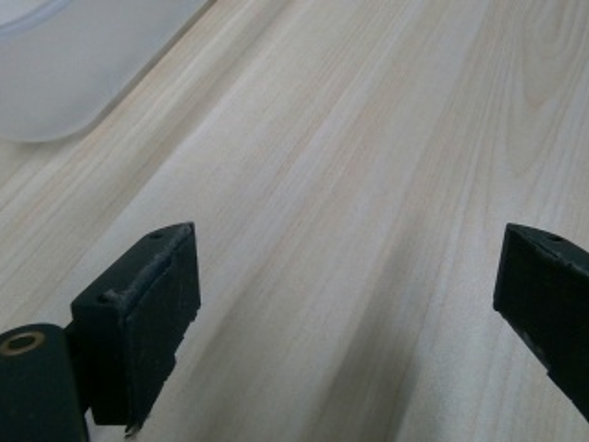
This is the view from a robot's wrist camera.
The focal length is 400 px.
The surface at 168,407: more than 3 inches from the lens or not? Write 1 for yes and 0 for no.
1
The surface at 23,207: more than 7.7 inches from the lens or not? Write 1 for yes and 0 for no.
0
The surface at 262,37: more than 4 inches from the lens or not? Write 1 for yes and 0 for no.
1
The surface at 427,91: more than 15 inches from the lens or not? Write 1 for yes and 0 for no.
0
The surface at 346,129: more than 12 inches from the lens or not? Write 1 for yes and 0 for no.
0
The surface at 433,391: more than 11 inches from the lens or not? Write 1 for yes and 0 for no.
0
